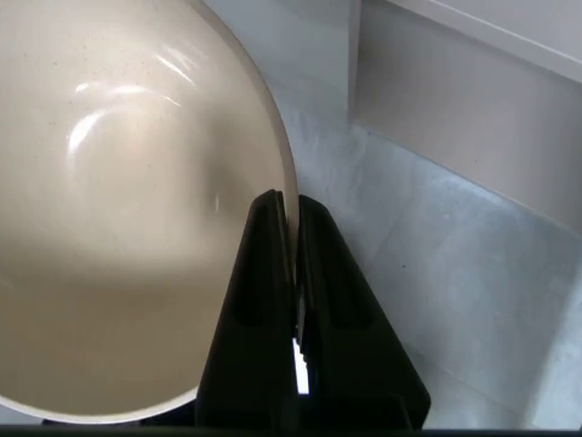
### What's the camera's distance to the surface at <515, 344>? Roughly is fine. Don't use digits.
Sixty-three centimetres.

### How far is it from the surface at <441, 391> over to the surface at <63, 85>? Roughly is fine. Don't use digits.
Sixty-six centimetres.

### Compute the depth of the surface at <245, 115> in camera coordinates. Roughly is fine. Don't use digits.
Fifteen centimetres.

